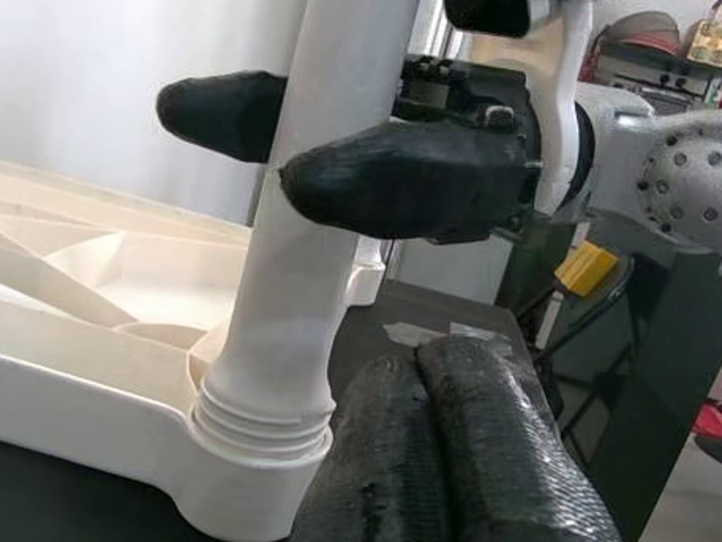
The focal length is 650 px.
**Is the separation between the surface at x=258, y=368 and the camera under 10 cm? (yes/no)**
No.

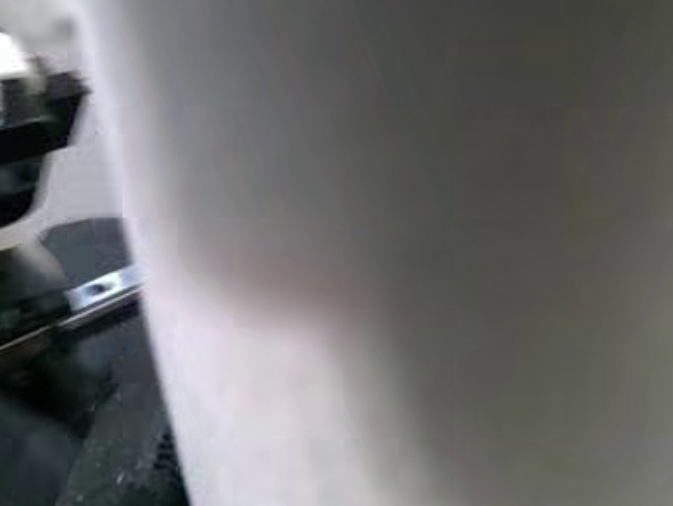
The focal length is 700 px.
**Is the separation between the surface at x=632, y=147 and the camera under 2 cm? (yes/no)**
No.

